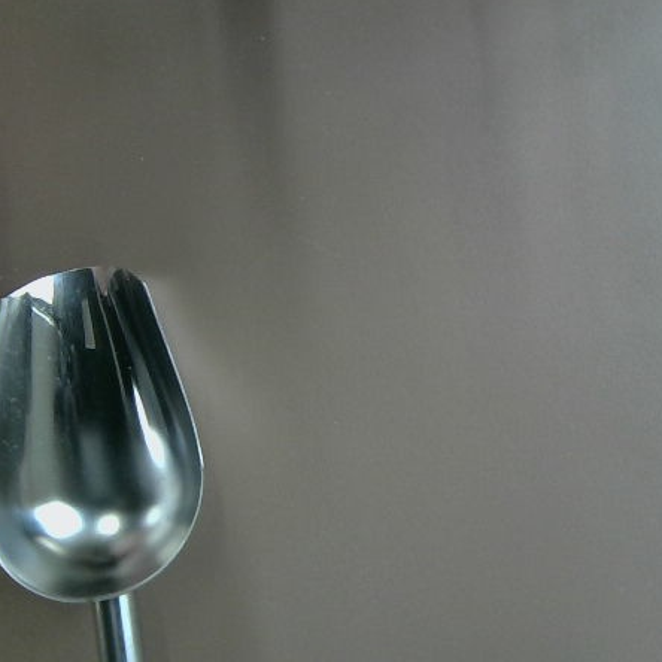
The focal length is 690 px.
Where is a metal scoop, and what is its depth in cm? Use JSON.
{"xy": [85, 440], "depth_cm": 30.8}
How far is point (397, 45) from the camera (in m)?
0.339
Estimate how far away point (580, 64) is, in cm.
34.6
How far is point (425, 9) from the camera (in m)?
0.339
